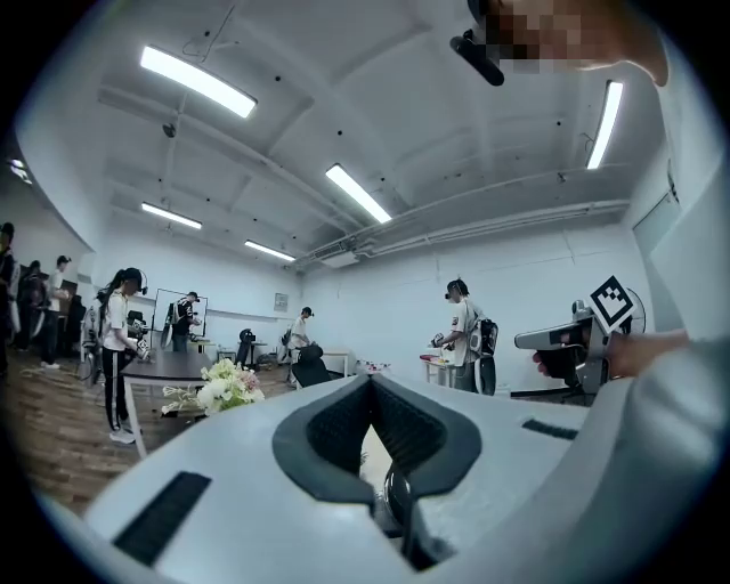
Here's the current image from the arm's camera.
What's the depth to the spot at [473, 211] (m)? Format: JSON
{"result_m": 2.98}
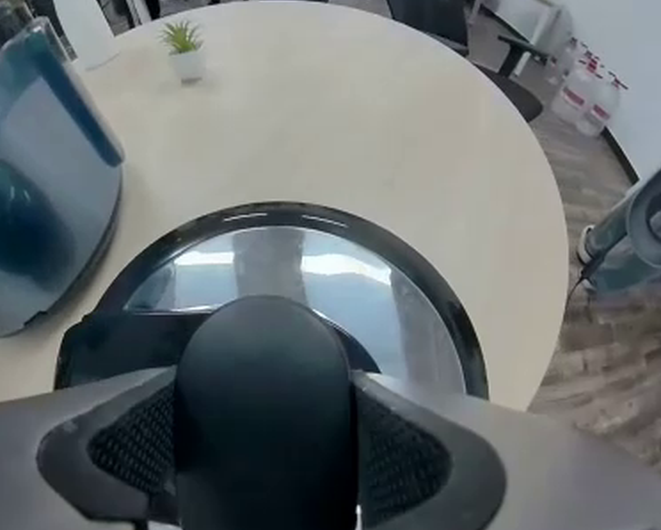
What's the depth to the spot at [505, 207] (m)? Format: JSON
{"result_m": 0.28}
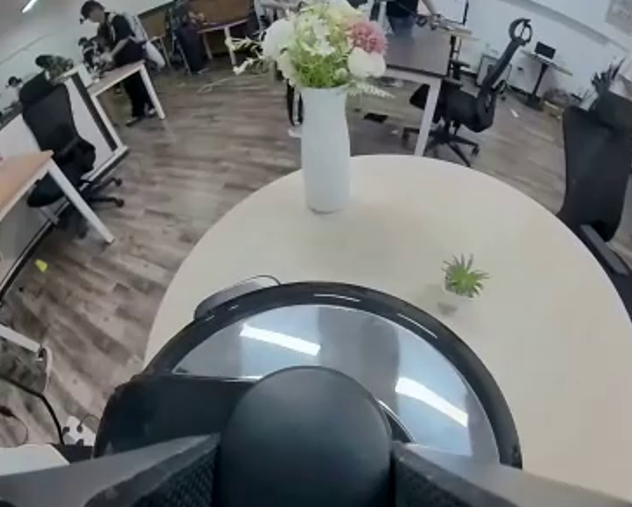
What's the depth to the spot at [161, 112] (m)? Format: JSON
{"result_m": 2.94}
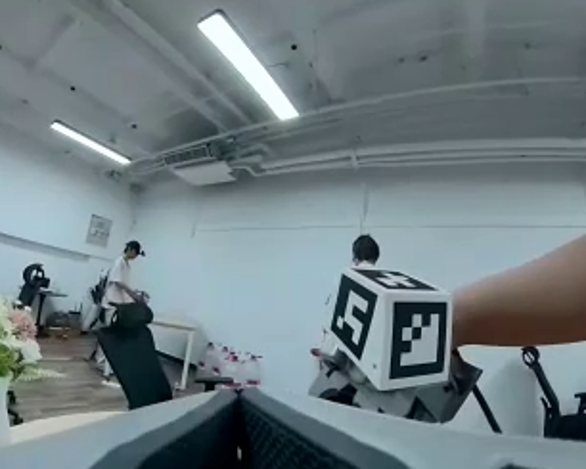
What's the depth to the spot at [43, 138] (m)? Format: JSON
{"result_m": 3.50}
